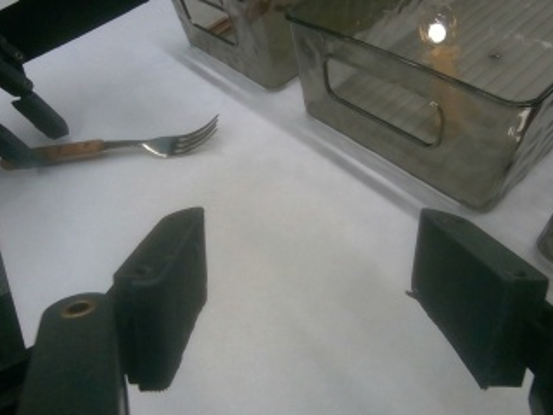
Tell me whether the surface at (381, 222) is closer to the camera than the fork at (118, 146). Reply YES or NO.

YES.

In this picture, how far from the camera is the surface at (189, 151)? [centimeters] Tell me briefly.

The distance between the lens and the surface at (189, 151) is 29.1 cm.

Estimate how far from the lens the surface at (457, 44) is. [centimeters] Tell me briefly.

The surface at (457, 44) is at a depth of 29.9 cm.

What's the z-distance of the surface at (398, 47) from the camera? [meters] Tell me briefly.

In this image, the depth of the surface at (398, 47) is roughly 0.310 m.

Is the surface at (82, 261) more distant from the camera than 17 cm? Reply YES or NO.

YES.

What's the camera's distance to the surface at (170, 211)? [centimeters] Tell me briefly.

In camera coordinates, the surface at (170, 211) has a depth of 25.7 cm.

